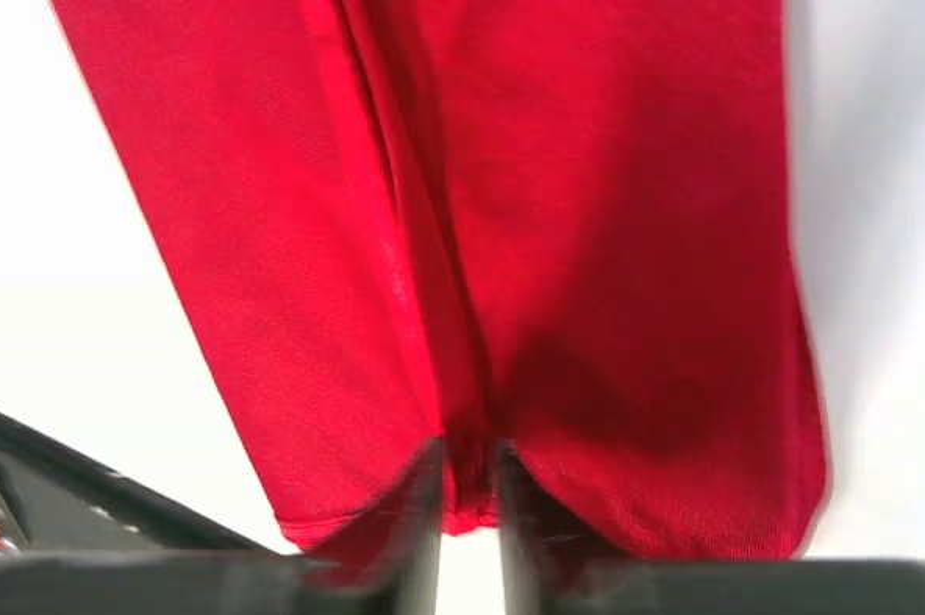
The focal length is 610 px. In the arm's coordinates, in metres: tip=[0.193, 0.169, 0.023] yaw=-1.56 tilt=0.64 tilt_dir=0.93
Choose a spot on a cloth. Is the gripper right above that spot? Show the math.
Cloth: pixel (472, 222)
Spot straight below the gripper: (469, 448)
Error right in the picture ≈ 0.002 m
Error up in the picture ≈ 0.056 m
Picture right, in the arm's axes = (cos(yaw), sin(yaw)) = (cos(-1.56), sin(-1.56)) = (0.011, -1.000)
Picture up, in the arm's axes = (-sin(yaw), cos(yaw)) = (1.000, 0.011)
Move = error right * picture right + error up * picture up = 0.002 * (0.011, -1.000) + 0.056 * (1.000, 0.011) = (0.056, -0.001) m
Goal = tip + move = (0.193, 0.169) + (0.056, -0.001) = (0.249, 0.168) m
Distance to move = sqrt(0.056^2 + (-0.001)^2) = 0.056 m
Lined up (within 0.02 m)? 0.056 >= 0.02, so no
